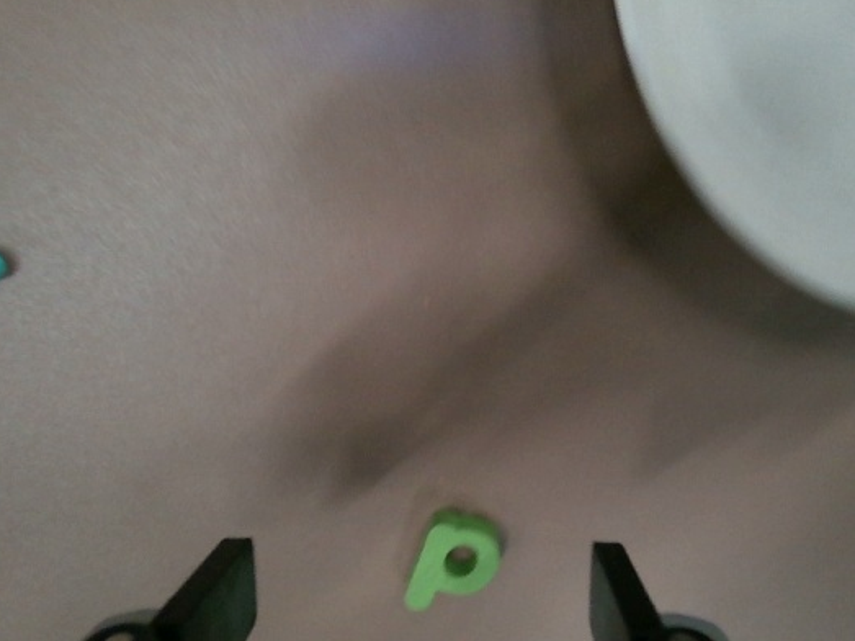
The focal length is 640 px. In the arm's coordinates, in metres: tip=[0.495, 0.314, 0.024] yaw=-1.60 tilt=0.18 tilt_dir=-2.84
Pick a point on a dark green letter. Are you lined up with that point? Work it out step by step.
Dark green letter: pixel (456, 555)
Spot straight below the gripper: (427, 498)
Error right in the image ≈ 0.009 m
Error up in the image ≈ -0.021 m
Image right, in the arm's axes = (cos(yaw), sin(yaw)) = (cos(-1.60), sin(-1.60)) = (-0.029, -1.000)
Image up, in the arm's axes = (-sin(yaw), cos(yaw)) = (1.000, -0.029)
Move = error right · image right + error up · image up = 0.009 · (-0.029, -1.000) + (-0.021) · (1.000, -0.029) = (-0.021, -0.008) m
Target = tip + move = (0.495, 0.314) + (-0.021, -0.008) = (0.474, 0.306) m
Distance to move = √((-0.021)² + (-0.008)²) = 0.022 m
Lined up (within 0.02 m)? 0.022 ≥ 0.02, so no
